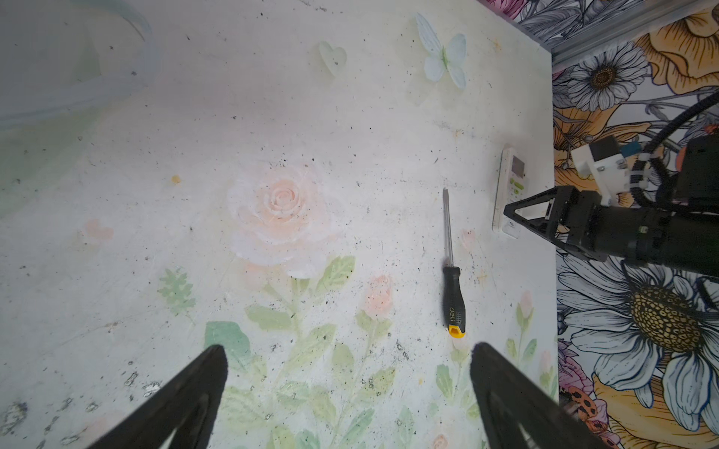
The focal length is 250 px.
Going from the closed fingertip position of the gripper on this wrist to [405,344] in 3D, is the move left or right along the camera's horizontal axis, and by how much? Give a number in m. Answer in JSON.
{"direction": "right", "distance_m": 0.069}

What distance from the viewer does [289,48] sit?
25.1cm

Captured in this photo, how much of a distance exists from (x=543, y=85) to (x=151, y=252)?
0.690 meters

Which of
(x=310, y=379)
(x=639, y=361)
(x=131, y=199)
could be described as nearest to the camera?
(x=131, y=199)

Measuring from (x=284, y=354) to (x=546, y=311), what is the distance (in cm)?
51.0

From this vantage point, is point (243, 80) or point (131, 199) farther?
point (243, 80)

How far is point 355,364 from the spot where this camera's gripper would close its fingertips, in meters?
0.208

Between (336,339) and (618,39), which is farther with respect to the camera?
(618,39)

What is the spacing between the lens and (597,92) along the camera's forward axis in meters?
0.537

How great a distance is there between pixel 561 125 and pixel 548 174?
0.176 m

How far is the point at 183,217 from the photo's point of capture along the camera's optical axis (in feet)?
0.665

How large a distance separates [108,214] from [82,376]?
10.4 centimetres

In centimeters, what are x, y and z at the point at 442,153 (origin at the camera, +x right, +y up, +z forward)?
(13.1, 8.2, 35.6)

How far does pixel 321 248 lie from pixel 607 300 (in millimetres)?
636

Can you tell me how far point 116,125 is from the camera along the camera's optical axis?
18.4cm

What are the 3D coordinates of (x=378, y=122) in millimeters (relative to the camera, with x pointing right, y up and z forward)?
(34, 105, 302)

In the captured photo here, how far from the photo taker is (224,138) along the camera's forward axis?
220mm

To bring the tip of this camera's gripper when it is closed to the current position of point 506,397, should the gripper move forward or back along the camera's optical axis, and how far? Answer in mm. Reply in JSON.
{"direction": "back", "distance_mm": 19}

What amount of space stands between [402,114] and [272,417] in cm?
33.7

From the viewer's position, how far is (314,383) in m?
0.252

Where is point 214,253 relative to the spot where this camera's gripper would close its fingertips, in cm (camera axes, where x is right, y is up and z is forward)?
(-11.3, 2.2, 11.8)

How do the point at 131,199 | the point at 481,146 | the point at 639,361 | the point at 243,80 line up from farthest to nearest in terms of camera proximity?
the point at 639,361 → the point at 481,146 → the point at 243,80 → the point at 131,199

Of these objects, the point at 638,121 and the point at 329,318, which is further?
the point at 638,121

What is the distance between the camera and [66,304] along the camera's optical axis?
169 mm

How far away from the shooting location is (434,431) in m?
0.333

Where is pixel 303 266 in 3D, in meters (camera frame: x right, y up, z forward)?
(-0.047, -0.047, 0.250)

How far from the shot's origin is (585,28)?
1.645ft
